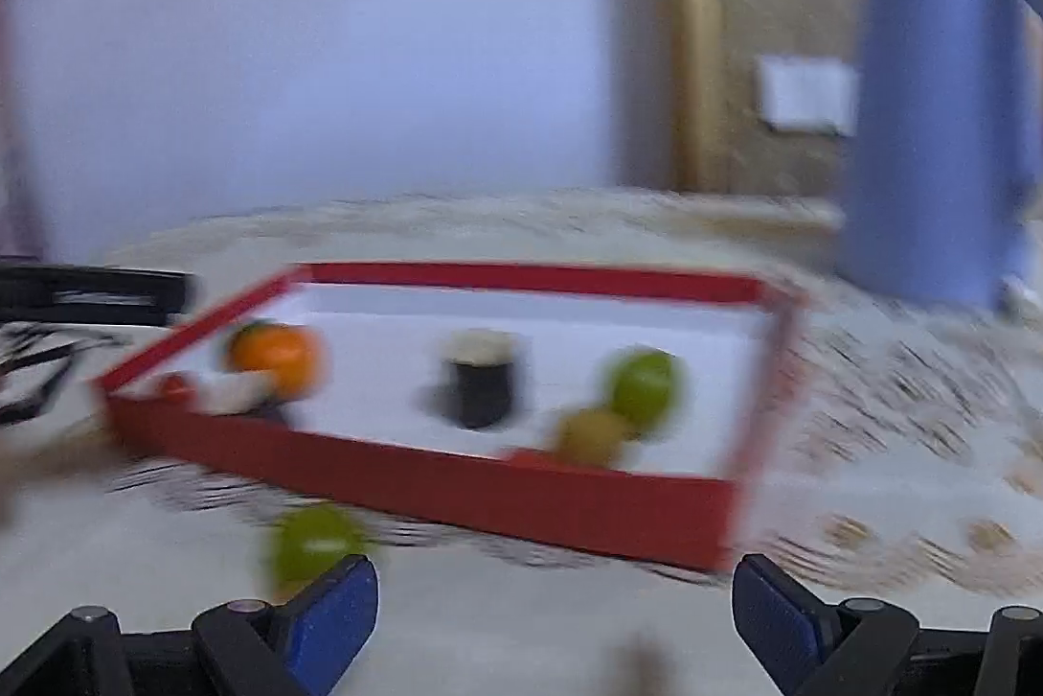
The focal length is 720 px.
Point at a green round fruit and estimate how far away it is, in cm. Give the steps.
Pixel: (646, 377)
Opposite edges: (618, 359), (670, 411)
Size in the image = sqrt((670 - 618)^2 + (411 - 359)^2) = 74 px
Real size ≈ 2.9 cm
Distance from the camera = focal length * real size / size in the image = 720 * 2.9 / 74 = 28.2 cm
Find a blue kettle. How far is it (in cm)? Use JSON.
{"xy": [955, 156], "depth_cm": 36.8}
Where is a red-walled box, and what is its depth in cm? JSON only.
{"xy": [370, 459], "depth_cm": 24.9}
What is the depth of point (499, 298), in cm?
41.6
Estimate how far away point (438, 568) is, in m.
0.23
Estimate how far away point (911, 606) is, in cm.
19.2
